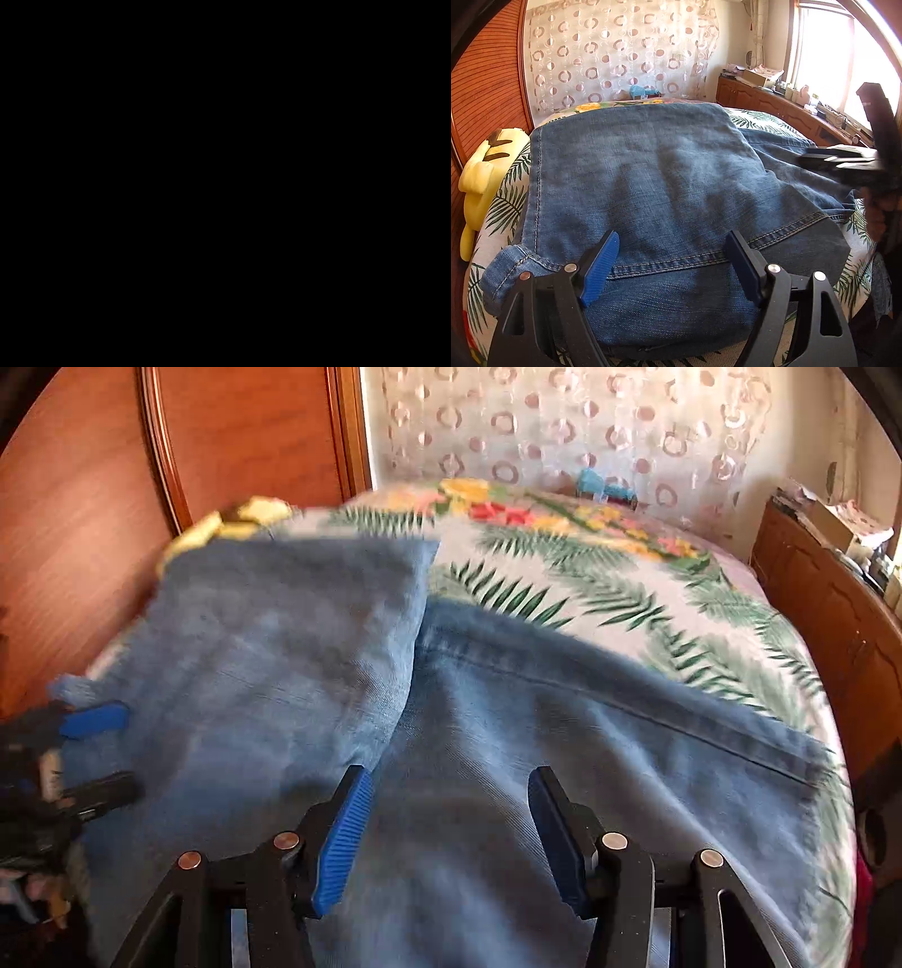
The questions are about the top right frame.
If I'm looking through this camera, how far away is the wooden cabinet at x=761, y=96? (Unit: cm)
135.2 centimeters
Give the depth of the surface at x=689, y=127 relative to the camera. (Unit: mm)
190 millimeters
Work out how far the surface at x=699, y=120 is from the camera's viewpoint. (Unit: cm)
19.7 centimeters
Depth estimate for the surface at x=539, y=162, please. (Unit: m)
0.138 meters
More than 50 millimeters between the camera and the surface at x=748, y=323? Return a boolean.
true
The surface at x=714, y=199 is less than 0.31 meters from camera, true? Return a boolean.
true
